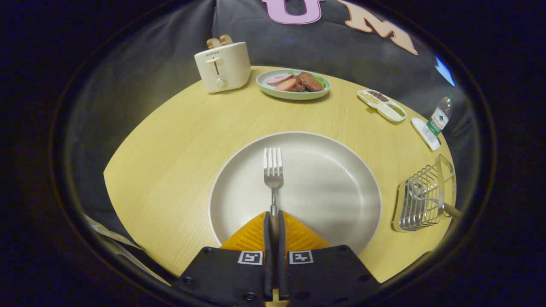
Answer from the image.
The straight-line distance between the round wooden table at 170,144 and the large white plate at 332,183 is 0.325 meters.
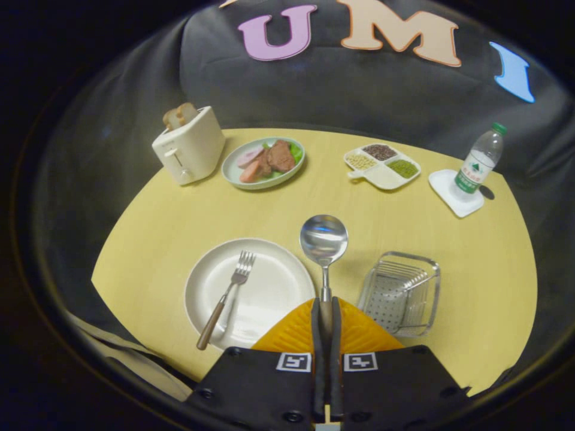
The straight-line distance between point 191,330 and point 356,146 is 0.645 meters.
